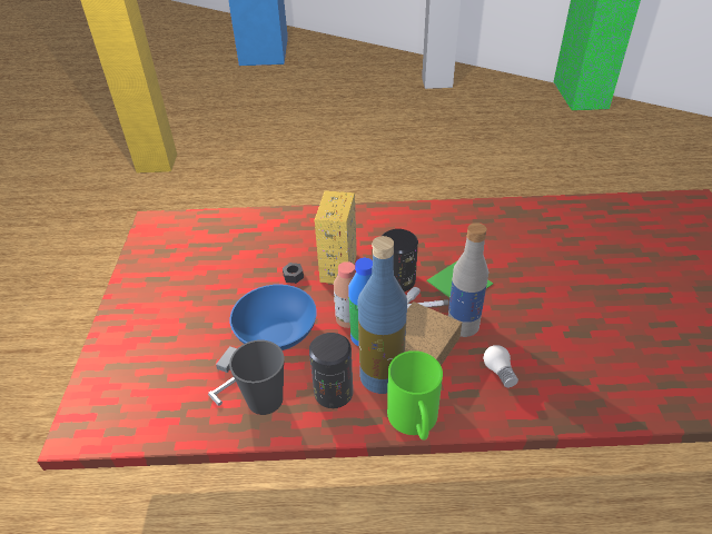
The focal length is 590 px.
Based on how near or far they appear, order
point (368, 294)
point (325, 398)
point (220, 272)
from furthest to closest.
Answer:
point (220, 272), point (325, 398), point (368, 294)

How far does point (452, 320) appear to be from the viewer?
105.7cm

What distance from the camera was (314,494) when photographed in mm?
1554

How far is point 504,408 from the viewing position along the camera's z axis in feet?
3.18

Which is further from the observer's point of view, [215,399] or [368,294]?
[215,399]

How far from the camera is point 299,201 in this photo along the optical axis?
252.5 centimetres

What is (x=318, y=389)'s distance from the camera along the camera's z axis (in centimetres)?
95.1

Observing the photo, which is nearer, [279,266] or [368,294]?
[368,294]

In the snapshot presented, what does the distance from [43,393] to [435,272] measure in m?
1.33

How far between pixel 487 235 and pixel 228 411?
673 millimetres

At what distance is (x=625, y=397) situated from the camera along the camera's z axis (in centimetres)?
98.0

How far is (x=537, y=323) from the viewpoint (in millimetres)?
1106

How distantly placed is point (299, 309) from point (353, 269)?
0.16m

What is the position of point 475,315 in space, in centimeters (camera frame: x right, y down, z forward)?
(21.3, 8.6, 105.1)

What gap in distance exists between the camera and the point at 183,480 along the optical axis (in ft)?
5.23

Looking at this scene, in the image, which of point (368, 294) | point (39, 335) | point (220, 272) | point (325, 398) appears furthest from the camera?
point (39, 335)

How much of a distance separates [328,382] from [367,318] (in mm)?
126

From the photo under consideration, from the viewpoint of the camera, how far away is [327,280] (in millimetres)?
1196

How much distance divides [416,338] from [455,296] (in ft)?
0.33

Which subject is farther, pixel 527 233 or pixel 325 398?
pixel 527 233

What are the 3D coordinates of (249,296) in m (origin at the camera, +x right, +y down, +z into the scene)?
(-0.202, 0.056, 1.119)

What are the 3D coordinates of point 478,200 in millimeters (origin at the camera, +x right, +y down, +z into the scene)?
(291, -157, 1397)

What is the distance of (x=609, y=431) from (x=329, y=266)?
0.57 meters
